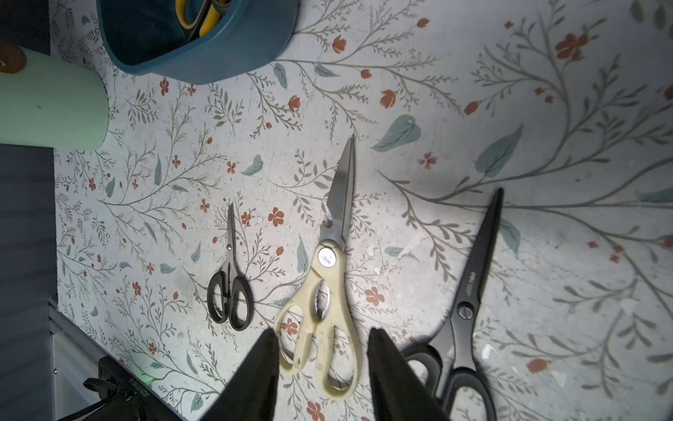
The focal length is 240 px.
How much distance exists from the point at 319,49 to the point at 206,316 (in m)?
0.277

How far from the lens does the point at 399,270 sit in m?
0.175

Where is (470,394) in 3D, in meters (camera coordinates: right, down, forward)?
(0.099, 0.120, 0.162)

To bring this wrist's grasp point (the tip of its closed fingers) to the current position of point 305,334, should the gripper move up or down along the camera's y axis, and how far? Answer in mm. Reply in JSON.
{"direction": "down", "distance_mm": 50}

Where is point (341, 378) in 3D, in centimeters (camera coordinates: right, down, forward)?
(1.3, 13.8, 20.2)

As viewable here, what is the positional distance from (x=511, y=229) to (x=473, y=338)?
0.072 meters

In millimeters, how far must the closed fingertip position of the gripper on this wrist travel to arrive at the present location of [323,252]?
93

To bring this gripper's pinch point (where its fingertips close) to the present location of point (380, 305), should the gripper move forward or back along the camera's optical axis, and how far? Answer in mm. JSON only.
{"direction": "forward", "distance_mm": 88}

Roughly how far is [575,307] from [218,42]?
26.5cm

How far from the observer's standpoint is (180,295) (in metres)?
0.282

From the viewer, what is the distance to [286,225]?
0.212 m

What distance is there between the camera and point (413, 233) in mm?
169

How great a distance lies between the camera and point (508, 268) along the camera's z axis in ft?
0.482

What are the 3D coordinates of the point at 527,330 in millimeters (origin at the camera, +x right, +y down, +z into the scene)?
(125, 71, 145)

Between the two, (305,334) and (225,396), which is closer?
(225,396)

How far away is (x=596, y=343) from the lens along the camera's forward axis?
0.133 m

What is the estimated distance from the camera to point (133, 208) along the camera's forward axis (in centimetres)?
30.9

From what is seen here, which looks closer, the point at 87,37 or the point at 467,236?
the point at 467,236

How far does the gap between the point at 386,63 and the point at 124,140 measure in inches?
13.16

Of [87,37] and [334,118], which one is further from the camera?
[87,37]

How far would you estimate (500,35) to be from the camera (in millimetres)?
139

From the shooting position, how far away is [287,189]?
0.209m

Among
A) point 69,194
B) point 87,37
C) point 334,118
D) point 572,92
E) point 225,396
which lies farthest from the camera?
point 69,194

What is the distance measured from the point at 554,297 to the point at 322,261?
0.146 m

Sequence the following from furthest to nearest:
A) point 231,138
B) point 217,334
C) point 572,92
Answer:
point 217,334, point 231,138, point 572,92

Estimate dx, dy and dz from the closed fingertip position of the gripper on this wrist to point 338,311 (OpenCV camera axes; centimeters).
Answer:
(0.9, 2.7, 9.1)

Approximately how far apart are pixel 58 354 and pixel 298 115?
0.646 m
